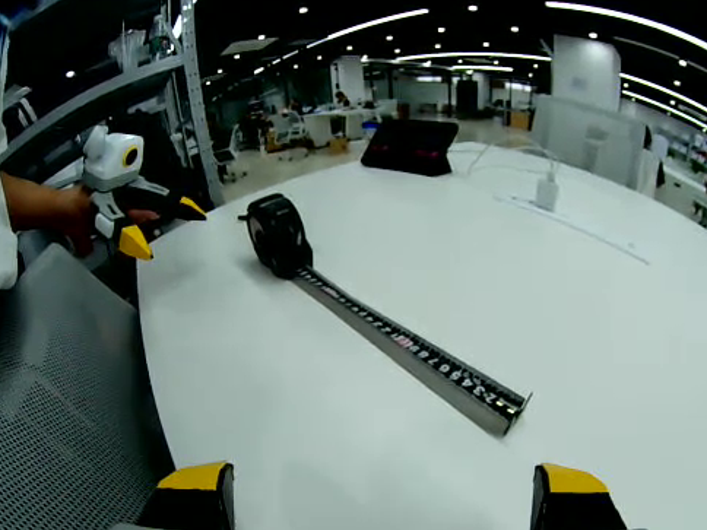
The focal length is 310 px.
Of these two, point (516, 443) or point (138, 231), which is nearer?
point (516, 443)

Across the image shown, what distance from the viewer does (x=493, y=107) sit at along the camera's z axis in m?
4.717

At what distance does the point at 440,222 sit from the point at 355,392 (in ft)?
0.900

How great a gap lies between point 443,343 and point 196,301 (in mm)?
277

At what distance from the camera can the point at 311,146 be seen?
4.685 metres

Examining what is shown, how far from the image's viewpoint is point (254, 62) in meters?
4.699

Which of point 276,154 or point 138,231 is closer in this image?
point 138,231

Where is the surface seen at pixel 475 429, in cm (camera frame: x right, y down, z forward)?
(7.4, 9.9, 15.8)

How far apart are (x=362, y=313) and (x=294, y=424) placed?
11.2 cm

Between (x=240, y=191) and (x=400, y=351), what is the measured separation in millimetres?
3479

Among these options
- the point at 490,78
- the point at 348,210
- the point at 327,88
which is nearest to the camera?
the point at 348,210

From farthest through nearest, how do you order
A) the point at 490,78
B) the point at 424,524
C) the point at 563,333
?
the point at 490,78
the point at 563,333
the point at 424,524

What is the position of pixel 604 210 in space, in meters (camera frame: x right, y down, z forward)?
(0.440, -0.119, 0.418)

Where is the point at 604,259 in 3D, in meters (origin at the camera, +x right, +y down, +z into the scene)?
(0.310, -0.021, 0.295)

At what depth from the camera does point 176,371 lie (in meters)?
0.230

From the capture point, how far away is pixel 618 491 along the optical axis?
94 mm

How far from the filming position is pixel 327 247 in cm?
38.5

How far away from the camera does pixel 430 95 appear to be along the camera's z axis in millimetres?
5145

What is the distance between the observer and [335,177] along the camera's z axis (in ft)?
2.306

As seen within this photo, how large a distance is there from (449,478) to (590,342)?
0.554 feet

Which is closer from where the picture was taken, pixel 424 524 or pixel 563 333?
pixel 424 524

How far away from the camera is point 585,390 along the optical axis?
0.533 ft

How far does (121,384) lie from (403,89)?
6.174m
